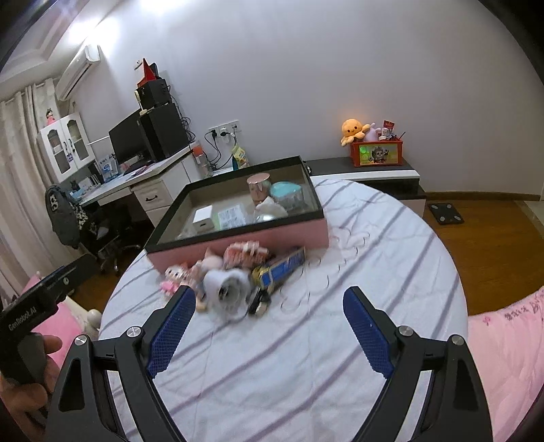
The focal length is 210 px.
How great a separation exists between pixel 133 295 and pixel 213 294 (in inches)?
7.22

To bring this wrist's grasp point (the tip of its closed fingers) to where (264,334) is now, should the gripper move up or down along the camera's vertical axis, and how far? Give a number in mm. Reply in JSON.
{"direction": "down", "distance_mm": 68}

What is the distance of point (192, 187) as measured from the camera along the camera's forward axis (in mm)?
473

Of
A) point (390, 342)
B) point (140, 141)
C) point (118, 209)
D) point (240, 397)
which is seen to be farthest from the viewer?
point (118, 209)

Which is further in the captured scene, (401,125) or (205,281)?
(401,125)

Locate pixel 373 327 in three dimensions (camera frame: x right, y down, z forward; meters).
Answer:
(0.044, 0.039, 0.073)

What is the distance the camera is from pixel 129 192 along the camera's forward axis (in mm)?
1199

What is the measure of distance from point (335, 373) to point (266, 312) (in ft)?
0.34

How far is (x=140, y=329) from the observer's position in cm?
6.7

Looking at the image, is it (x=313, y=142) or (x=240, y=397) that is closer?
(x=240, y=397)

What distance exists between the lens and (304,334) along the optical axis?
190 millimetres

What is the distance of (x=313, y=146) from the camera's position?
133.1 cm

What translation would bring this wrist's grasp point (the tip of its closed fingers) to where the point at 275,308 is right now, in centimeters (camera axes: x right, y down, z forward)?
(0.7, 4.7, 9.5)

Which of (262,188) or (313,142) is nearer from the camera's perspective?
(262,188)

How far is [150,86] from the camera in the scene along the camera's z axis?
3.143ft

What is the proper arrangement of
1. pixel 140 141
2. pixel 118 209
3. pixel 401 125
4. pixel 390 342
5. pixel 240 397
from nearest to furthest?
pixel 390 342
pixel 240 397
pixel 401 125
pixel 140 141
pixel 118 209

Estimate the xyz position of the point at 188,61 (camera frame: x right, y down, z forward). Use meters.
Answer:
(-0.564, -1.235, 1.039)

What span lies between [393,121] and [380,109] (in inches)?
4.92

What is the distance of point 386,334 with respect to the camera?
67 millimetres

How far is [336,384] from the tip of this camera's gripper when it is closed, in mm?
110

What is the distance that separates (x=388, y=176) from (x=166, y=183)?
128.8 centimetres

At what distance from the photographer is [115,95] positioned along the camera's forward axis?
123.8 centimetres

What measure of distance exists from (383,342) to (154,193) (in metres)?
1.37

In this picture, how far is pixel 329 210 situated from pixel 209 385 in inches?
11.95

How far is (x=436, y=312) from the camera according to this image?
15.3 cm

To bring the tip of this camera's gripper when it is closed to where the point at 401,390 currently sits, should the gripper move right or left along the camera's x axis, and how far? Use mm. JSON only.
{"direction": "right", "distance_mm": 40}

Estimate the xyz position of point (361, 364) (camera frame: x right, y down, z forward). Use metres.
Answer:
(0.083, 0.117, 0.146)
